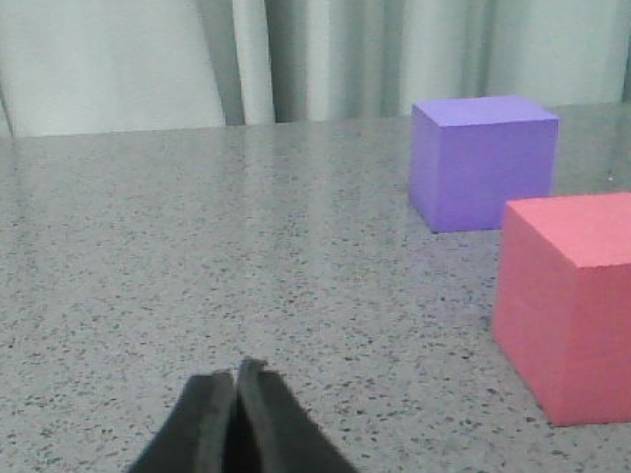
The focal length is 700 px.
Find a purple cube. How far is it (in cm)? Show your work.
Position in the image: (481, 152)
Edge pixels: (411, 163), (553, 163)
Size in the image = 553 - 411 = 142 px
Actual size ≈ 7.8 cm
Distance = focal length · actual size / size in the image = 700 · 7.8 / 142 = 38.5 cm
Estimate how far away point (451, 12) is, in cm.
59.9
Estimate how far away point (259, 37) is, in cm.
60.9
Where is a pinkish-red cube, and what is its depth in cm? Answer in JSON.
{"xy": [590, 315], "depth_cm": 21.6}
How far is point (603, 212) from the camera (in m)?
0.245
